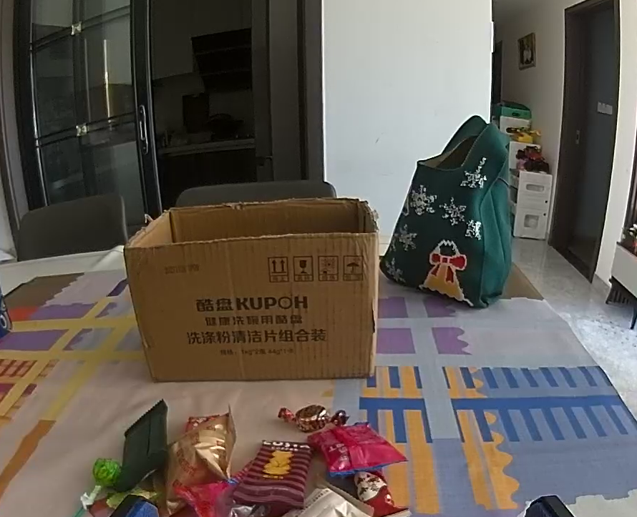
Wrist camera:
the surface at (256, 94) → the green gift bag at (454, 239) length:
1.479 m
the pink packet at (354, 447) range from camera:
0.285 m
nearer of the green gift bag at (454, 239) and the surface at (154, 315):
The surface at (154, 315)
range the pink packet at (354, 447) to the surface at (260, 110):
1.725 m
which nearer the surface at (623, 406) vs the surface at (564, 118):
The surface at (623, 406)
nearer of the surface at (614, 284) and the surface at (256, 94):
The surface at (256, 94)
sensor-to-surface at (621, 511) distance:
0.231 m
